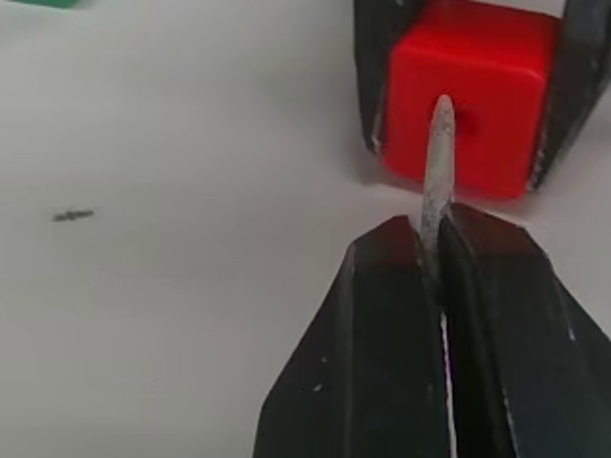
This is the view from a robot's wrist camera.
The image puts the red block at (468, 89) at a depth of 5.5 inches.
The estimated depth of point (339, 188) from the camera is 6.2 inches.
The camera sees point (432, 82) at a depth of 5.6 inches.
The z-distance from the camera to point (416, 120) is 5.8 inches.
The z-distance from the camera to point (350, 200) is 6.1 inches.
